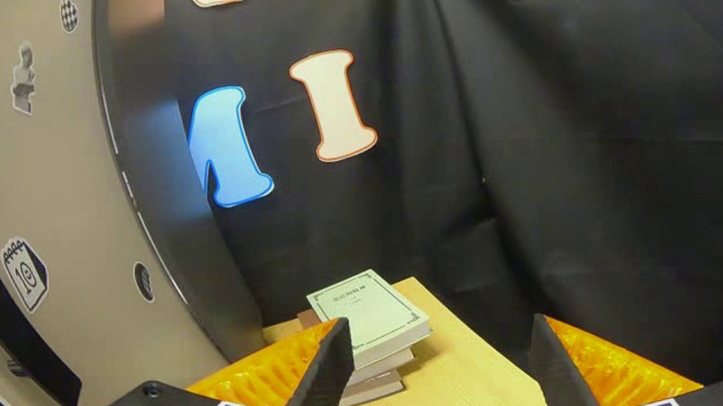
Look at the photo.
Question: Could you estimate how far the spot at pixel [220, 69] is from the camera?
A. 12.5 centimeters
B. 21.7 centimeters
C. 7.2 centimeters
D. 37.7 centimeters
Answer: D

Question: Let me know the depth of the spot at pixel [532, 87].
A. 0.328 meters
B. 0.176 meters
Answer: A

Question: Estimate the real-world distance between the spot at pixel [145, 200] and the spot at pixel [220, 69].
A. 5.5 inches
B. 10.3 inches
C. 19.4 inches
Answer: B

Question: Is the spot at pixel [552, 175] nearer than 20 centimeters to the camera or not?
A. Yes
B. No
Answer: B

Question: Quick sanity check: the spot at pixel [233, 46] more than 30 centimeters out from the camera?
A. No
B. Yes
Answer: B

